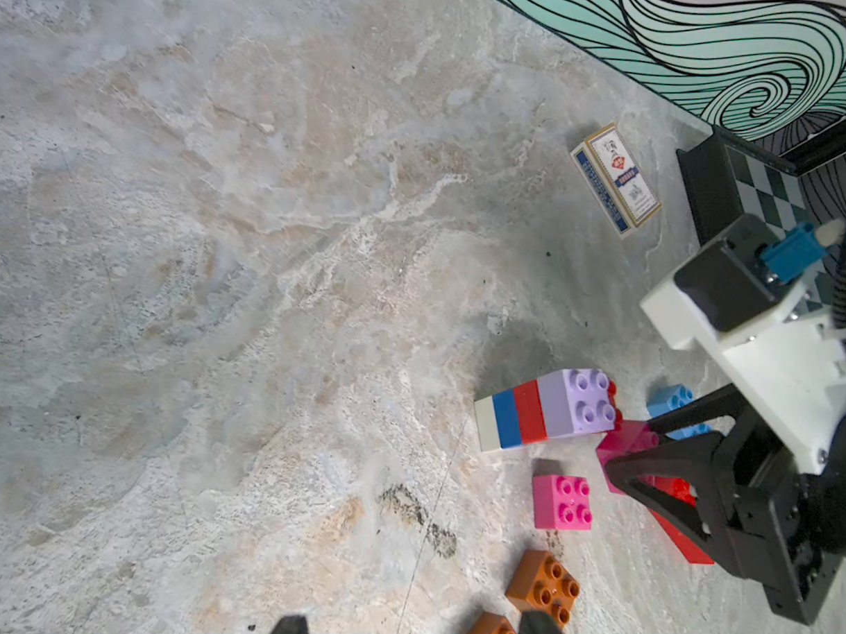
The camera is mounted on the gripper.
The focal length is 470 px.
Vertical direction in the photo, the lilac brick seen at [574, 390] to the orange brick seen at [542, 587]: down.
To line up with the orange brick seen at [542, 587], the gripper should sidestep right.
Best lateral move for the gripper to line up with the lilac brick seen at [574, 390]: right.
